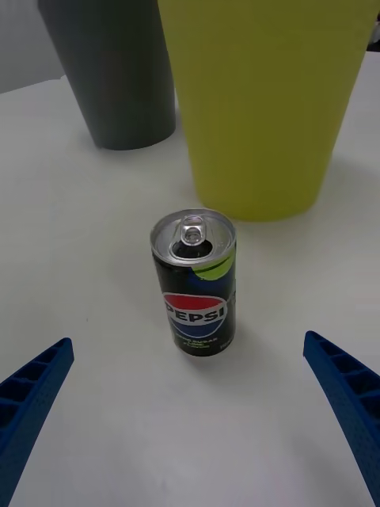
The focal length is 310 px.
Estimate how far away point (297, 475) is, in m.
0.180
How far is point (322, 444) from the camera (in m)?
0.191
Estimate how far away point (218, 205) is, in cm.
36.0
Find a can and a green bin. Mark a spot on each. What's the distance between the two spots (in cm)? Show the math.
Can: at (194, 281), depth ≈ 17.8 cm
Green bin: at (258, 103), depth ≈ 25.4 cm
Gap across the image ≈ 15.0 cm
Depth gap = 25.4 - 17.8 = 7.6 cm
Total distance = sqrt(gap across the image^2 + depth gap^2) = sqrt(15.0^2 + 7.6^2) = 16.8 cm
